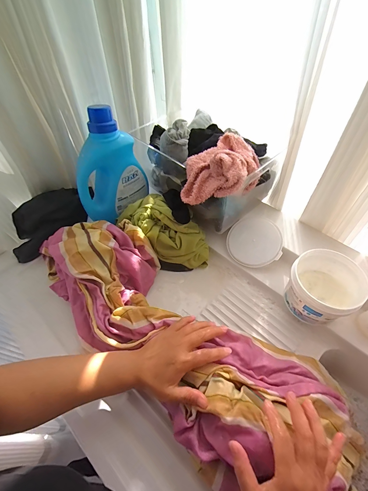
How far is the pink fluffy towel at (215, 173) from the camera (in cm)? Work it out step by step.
Edges: (181, 198), (253, 150)
Actual size ≈ 17.7 cm
Apparent size = √((253 - 181)² + (198 - 150)²) = 87 px
Focal length ≈ 250 px
Depth = focal length · actual size / apparent size = 250 · 17.7 / 87 = 50.9 cm
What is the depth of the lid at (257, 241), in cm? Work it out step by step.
Edges: (226, 241), (282, 241)
Actual size ≈ 13.4 cm
Apparent size = 282 - 226 = 56 px
Depth = focal length · actual size / apparent size = 250 · 13.4 / 56 = 59.8 cm
